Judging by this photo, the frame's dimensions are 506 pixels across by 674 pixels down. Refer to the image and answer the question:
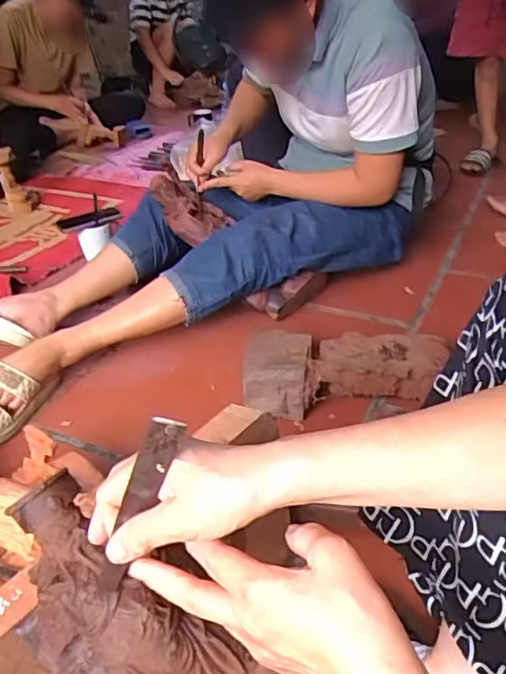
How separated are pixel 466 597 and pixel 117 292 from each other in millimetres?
955

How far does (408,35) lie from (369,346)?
514 millimetres

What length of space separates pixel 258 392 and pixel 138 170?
1.425 metres

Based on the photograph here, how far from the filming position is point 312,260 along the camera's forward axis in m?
1.053

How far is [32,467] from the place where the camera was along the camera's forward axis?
720 mm

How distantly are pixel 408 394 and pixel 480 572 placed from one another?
1.437 ft

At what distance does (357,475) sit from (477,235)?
1205 millimetres

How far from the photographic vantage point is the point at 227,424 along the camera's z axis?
558 mm

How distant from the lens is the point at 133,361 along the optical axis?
102.4 centimetres

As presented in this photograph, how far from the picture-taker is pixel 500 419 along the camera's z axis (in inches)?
12.33

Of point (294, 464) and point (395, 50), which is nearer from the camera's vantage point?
point (294, 464)

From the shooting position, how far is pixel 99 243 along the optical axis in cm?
136.9

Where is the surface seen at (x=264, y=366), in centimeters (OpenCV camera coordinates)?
(1.7, 4.4, 84.2)

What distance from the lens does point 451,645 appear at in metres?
0.438

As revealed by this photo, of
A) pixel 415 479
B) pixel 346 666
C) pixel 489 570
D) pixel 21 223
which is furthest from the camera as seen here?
pixel 21 223

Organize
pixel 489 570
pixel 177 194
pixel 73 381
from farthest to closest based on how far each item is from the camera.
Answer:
pixel 177 194
pixel 73 381
pixel 489 570

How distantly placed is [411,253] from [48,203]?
1179 mm

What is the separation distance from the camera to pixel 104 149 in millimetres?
2329

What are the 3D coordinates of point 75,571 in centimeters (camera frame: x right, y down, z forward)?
(-11.9, 15.7, 37.8)

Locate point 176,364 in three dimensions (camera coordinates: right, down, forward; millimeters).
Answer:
(-134, 48, 998)

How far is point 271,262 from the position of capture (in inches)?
40.50

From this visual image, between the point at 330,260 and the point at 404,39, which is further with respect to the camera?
the point at 330,260

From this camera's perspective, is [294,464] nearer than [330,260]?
Yes
